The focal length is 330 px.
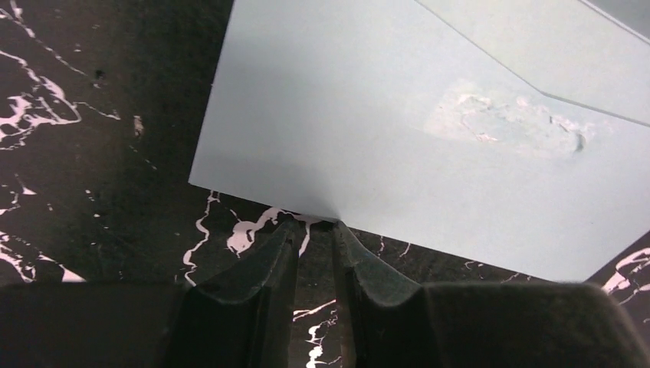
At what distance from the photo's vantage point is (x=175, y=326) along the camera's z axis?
0.035 m

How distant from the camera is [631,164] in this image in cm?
14.3

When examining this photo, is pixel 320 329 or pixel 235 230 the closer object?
pixel 235 230

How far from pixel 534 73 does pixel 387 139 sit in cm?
5.6

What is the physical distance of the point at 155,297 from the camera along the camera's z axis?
0.033 metres

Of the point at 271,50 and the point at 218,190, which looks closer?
the point at 271,50

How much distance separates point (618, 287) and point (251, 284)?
23.3cm

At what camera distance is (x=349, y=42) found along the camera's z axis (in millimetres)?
107

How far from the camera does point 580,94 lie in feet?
0.403

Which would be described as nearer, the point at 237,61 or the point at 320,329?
the point at 237,61

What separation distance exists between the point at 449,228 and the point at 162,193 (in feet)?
0.425

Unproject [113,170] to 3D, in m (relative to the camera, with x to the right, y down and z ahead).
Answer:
(-0.079, -0.006, 0.126)

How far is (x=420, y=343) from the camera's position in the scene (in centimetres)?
3.8

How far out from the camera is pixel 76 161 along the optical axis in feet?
0.404

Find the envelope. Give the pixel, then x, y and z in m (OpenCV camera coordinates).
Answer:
(369, 130), at (0.019, -0.021, 0.126)

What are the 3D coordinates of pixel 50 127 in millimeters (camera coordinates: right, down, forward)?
(-94, -21, 115)

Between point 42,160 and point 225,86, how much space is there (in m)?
0.076

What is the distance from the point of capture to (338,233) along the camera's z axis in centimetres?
12.7
